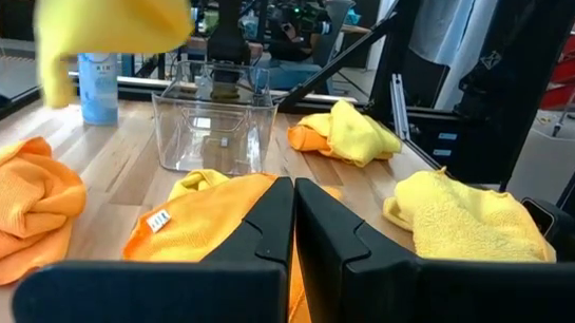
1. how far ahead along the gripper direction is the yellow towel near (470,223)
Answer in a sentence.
Depth-wise, along the approach, the yellow towel near (470,223) lies in front of the fingers by 6.9 inches.
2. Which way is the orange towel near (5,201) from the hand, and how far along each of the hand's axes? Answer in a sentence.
In the end effector's own frame, reaching the orange towel near (5,201) takes a move of 9.4 inches to the left, 3.9 inches down and 6.4 inches forward.
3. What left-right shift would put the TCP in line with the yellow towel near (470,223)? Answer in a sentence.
Measured left/right from the fingertips, the yellow towel near (470,223) sits 7.1 inches to the right.
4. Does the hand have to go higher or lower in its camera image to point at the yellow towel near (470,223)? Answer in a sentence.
To aim directly at the yellow towel near (470,223), the end effector must shift, in its own camera frame, down.
